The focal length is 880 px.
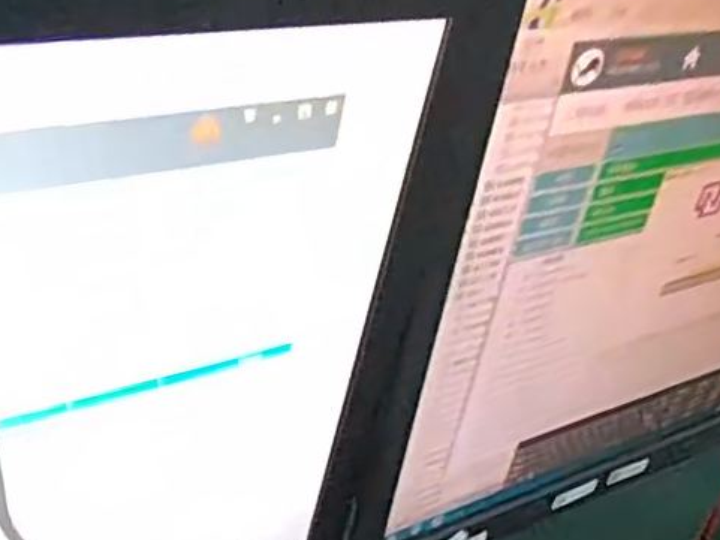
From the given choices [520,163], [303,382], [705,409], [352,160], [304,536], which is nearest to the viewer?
[352,160]

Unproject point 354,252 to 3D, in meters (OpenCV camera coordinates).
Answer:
(-0.002, -0.006, 0.297)

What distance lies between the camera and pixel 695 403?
0.51 meters

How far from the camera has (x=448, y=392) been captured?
0.37m

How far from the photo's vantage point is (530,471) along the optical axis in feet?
1.47

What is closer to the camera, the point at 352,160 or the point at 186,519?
the point at 352,160

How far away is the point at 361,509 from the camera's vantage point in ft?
1.29

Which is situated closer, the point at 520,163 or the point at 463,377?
the point at 520,163

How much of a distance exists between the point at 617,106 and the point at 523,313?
94 mm

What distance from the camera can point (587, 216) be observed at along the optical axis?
1.128 ft

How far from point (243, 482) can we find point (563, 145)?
18.6 centimetres

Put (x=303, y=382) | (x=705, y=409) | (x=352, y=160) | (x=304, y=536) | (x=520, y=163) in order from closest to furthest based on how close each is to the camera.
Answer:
(x=352, y=160)
(x=520, y=163)
(x=303, y=382)
(x=304, y=536)
(x=705, y=409)

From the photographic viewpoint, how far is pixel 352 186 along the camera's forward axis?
281 millimetres

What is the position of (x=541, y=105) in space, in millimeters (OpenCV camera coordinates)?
(61, -55, 292)

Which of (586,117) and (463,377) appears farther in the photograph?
(463,377)

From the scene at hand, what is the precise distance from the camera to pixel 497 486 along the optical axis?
1.432 ft

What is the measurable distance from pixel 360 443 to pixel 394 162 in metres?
0.14

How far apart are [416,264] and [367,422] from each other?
8.1cm

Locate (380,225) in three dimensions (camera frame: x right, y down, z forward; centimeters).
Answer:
(0.7, -1.5, 28.8)

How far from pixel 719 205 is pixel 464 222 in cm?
14.9

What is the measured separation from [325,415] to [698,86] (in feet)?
0.63

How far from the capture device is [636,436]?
0.49 metres

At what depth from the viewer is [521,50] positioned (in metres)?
0.27
